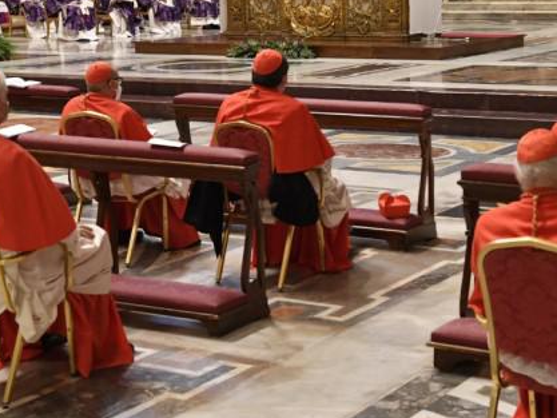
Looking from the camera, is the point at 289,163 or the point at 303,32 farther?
the point at 303,32

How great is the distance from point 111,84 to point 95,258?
7.32 ft

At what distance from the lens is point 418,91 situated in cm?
1179

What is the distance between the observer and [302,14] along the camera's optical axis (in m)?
16.1

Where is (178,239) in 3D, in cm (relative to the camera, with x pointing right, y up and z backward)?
(-60, -18, -699)

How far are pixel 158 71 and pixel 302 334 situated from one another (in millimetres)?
9733

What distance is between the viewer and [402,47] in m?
15.1

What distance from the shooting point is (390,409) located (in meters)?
4.32

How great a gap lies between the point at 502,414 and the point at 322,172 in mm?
2299

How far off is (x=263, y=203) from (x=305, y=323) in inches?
37.1

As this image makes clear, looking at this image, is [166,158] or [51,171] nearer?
[166,158]

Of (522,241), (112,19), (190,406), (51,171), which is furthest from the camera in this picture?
(112,19)

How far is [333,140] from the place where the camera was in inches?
427

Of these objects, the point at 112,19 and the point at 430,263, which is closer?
the point at 430,263

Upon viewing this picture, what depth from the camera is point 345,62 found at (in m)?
15.0

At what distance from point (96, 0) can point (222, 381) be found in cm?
1918

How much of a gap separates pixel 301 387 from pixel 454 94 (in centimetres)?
732

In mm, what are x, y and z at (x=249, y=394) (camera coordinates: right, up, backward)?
(-113, -723, -4553)

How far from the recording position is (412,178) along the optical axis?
346 inches

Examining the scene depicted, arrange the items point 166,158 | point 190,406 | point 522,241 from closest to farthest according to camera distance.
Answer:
point 522,241 → point 190,406 → point 166,158

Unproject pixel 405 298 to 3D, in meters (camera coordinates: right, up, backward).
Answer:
(0.63, -0.45, -5.77)

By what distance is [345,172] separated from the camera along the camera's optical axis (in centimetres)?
915

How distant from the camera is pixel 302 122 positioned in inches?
239
